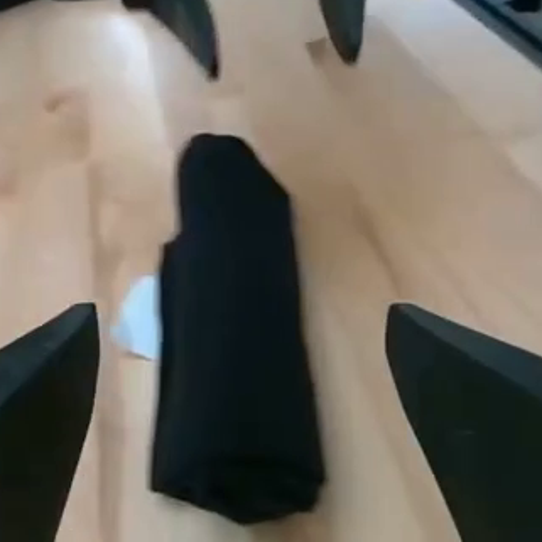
forward distance from the fingertips along the approach axis to the black napkin seen at column 237, row 449: 3 centimeters
Camera frame vertical offset sign from the gripper axis for the black napkin seen at column 237, row 449: down
